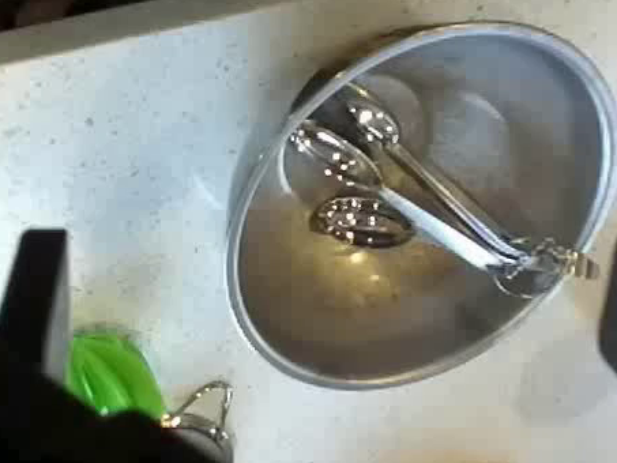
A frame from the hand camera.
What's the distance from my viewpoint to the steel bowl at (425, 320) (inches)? about 21.4 in
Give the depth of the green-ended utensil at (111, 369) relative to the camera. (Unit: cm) about 50.9 cm
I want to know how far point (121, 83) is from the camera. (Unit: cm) about 44.6 cm
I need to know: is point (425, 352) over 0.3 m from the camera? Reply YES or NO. YES
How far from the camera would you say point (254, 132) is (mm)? about 493 mm
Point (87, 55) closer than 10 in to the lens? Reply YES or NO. NO
